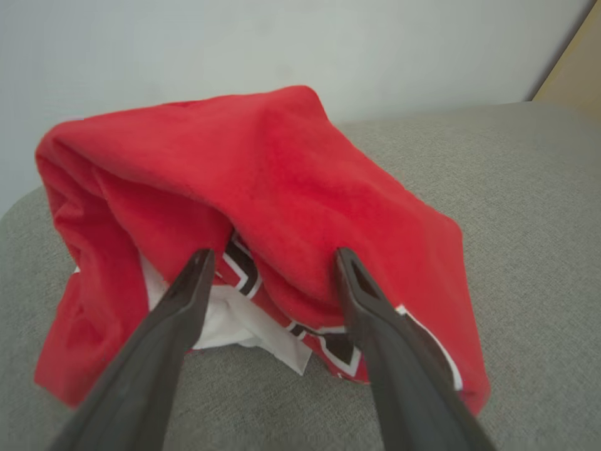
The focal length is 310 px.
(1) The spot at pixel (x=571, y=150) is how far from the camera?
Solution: 38.3cm
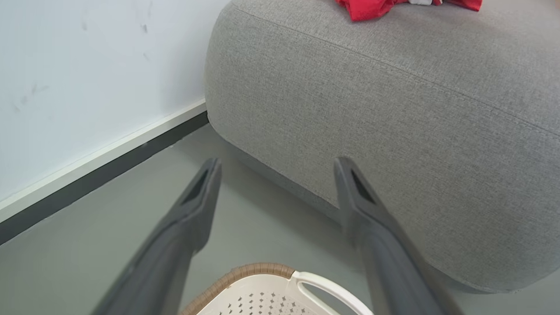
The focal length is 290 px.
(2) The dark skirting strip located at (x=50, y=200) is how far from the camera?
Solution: 43.6cm
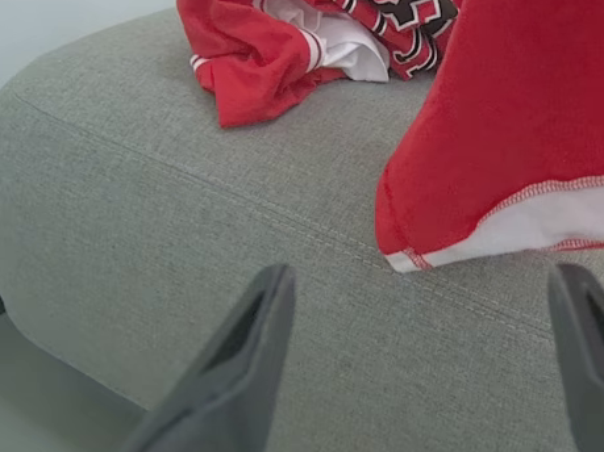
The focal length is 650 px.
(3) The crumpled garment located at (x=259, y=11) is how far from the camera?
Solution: 43.9cm
